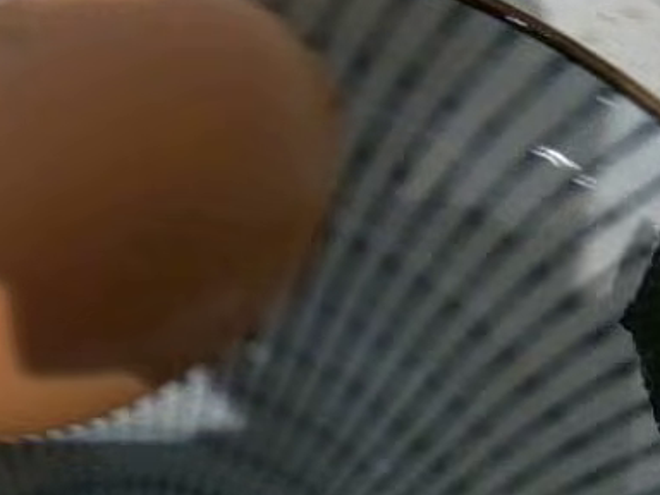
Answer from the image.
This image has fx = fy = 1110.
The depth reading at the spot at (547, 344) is 0.14 metres.
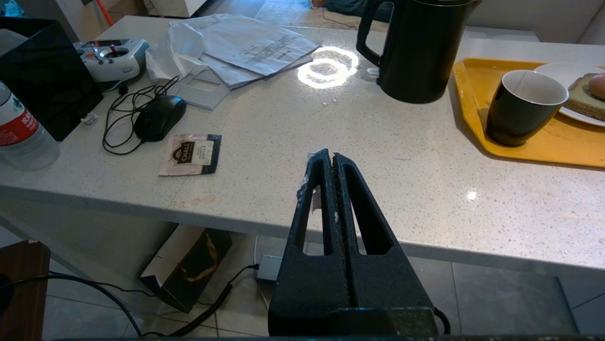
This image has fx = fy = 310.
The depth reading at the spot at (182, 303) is 1.08 metres.
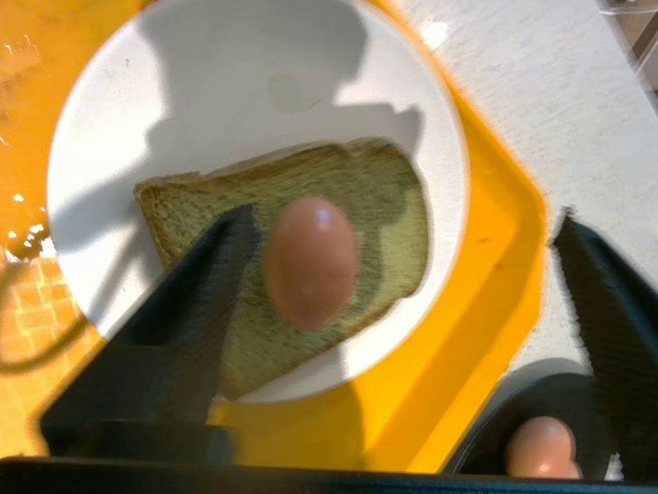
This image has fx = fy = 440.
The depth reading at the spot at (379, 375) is 0.29 metres.
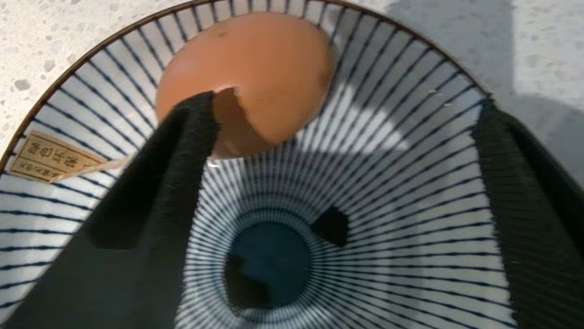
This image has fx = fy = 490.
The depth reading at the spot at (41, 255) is 0.16 metres.
